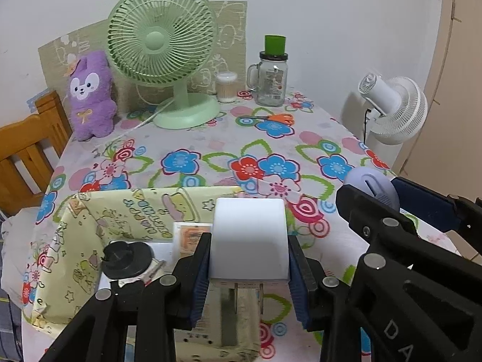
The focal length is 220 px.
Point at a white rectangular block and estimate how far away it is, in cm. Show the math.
Position in the image: (249, 238)
Opposite edges: (211, 240), (287, 241)
Apparent size = √((287 − 211)² + (241 − 240)²) = 76 px
Real size ≈ 3.7 cm
Distance from the camera = focal length × real size / apparent size = 220 × 3.7 / 76 = 10.7 cm
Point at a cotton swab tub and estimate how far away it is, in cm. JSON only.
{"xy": [226, 87], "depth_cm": 54.1}
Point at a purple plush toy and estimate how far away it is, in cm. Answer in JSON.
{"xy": [90, 96], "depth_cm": 39.4}
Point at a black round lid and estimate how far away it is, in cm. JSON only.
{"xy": [126, 260], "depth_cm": 21.8}
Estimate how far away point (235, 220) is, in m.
0.11
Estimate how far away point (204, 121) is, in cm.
48.3
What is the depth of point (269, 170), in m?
0.37
